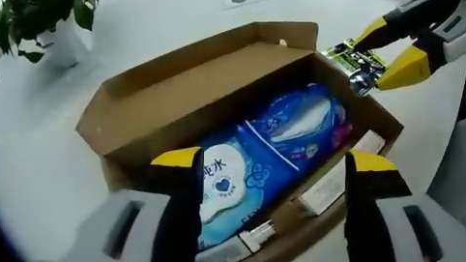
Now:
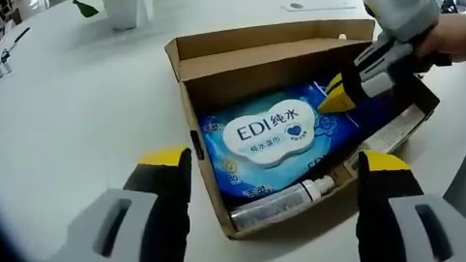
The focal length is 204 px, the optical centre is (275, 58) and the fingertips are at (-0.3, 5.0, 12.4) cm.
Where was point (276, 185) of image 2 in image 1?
[213, 239]
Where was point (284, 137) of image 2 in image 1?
[213, 194]
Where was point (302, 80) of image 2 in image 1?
[231, 117]
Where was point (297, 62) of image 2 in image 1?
[222, 100]
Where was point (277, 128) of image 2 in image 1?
[206, 183]
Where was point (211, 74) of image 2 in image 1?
[127, 144]
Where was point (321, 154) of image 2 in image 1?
[254, 207]
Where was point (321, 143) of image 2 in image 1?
[253, 196]
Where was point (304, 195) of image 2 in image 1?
[242, 247]
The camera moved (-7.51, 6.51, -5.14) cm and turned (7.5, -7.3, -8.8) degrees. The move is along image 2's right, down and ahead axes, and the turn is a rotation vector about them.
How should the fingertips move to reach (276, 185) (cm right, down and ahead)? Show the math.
Match in image 1: (213, 239)
Lens distortion: too large to triangulate
Estimated depth ≈ 17.2 cm
Right of the camera ≈ 0.0 cm
Down from the camera ≈ 12.4 cm
Offset = (right, down, depth) − fingertips = (0.0, 12.4, 17.2) − (-0.3, 5.0, 12.4) = (0.3, 7.4, 4.8) cm
Would the fingertips close on that exact spot? no
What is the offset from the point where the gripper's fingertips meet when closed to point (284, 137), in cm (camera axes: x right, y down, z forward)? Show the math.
Match in image 1: (213, 194)
Lens distortion: too large to triangulate
Estimated depth ≈ 21.0 cm
Right of the camera ≈ 1.0 cm
Down from the camera ≈ 8.6 cm
Offset = (right, down, depth) − fingertips = (1.0, 8.6, 21.0) − (-0.3, 5.0, 12.4) = (1.3, 3.6, 8.6) cm
Would the fingertips close on that exact spot? no
